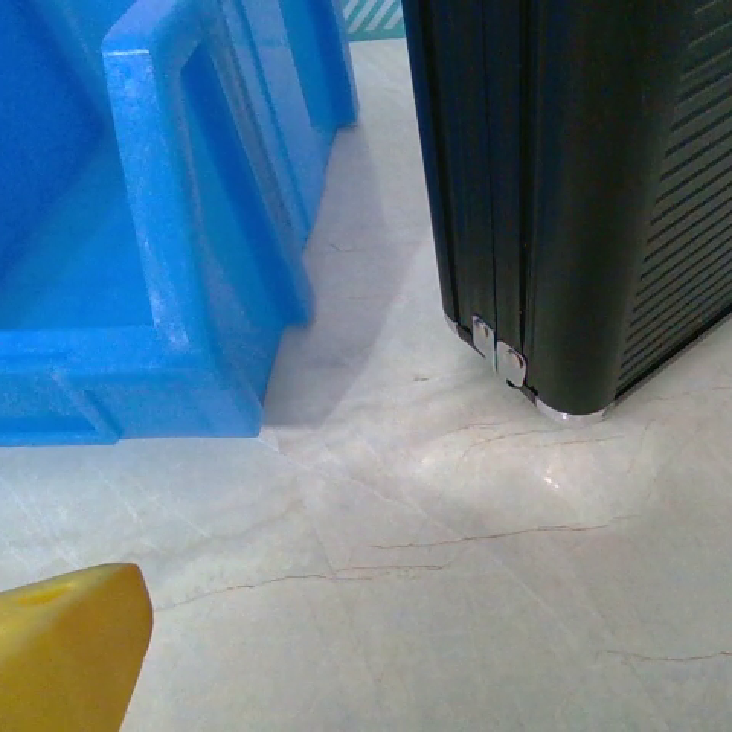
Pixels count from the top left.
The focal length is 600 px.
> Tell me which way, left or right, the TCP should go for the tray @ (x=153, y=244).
left
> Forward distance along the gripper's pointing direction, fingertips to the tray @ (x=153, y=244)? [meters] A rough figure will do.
0.06
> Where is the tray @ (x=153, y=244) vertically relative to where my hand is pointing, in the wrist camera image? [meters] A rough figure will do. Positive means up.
0.04
